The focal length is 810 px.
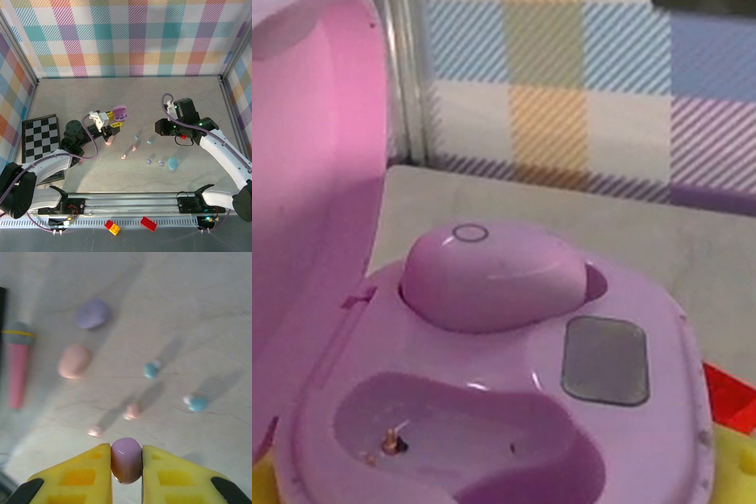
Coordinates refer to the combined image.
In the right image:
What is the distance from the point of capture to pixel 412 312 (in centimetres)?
9.0

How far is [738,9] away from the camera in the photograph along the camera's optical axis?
23.3cm

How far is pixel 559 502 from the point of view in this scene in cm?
7.1

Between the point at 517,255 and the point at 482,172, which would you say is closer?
the point at 517,255

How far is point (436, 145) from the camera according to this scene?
3.035 ft

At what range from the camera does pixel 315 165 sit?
9.7 cm

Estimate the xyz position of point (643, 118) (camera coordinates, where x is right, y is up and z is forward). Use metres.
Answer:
(0.137, 0.131, 0.790)

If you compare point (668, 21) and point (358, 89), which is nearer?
point (358, 89)

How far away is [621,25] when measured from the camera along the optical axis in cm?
75.7

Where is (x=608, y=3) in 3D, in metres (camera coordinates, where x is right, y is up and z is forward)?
(0.099, 0.236, 0.753)

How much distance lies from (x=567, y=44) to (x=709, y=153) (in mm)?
175

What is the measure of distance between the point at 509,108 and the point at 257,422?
2.631 ft

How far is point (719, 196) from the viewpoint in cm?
78.9

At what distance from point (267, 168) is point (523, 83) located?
0.770 m

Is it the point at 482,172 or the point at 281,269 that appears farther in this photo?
the point at 482,172

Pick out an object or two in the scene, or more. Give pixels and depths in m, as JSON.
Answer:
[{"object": "open lavender charging case", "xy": [502, 451], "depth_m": 0.073}]

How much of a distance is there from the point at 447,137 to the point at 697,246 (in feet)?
1.177

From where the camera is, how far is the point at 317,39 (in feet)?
0.295
